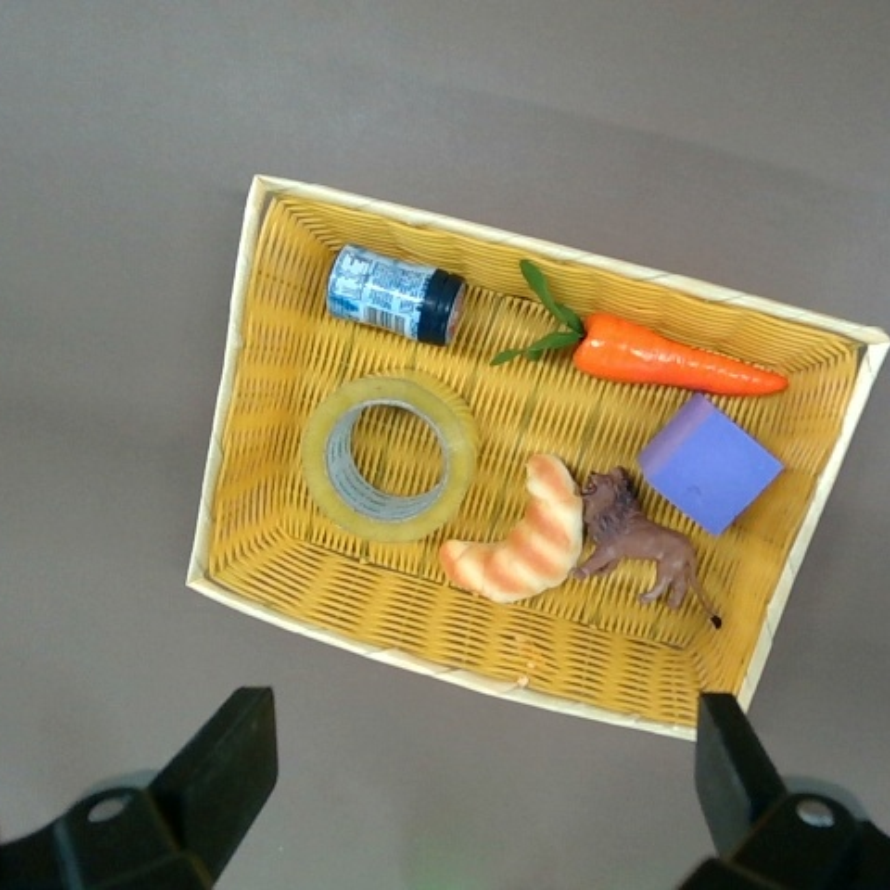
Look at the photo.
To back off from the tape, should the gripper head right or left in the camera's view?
right
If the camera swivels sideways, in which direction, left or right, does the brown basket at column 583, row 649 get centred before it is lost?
right
